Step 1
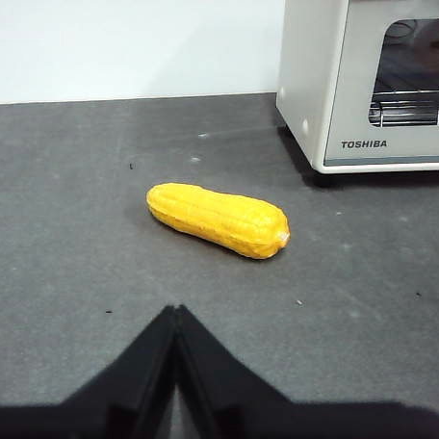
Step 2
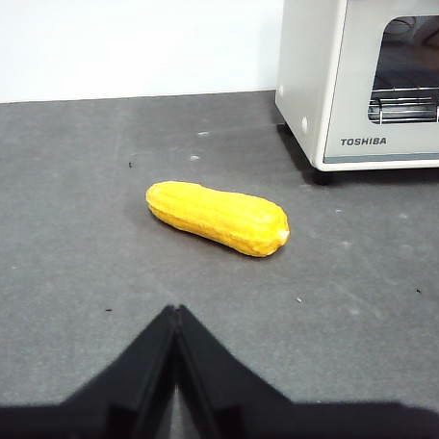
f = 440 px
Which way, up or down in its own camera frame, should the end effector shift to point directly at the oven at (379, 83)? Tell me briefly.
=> Needs to go up.
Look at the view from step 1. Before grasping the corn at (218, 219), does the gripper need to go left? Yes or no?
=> no
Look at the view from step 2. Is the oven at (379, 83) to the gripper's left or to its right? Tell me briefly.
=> That's right.
